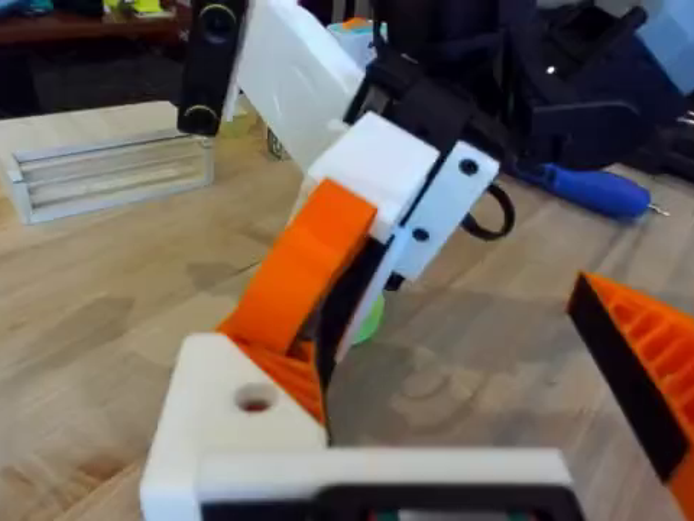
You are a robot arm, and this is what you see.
Operator: Say the depth of pixel [531, 405].
Robot: 37.3 cm
Operator: How much is the distance from pixel [531, 405] to the empty white holder at pixel [107, 162]?
Robot: 42.9 cm
Operator: hey which is further back, pixel [396, 424] or the empty white holder at pixel [107, 162]
Robot: The empty white holder at pixel [107, 162]
Operator: Depth of pixel [0, 426] from the viewer?
Robot: 29.9 cm
Operator: Depth reading at pixel [7, 55]?
Robot: 124.8 cm
Operator: What is the depth value of pixel [544, 281]?
Robot: 50.0 cm
Operator: Which object has the greater depth, pixel [380, 87] or pixel [94, 473]?
Robot: Pixel [94, 473]
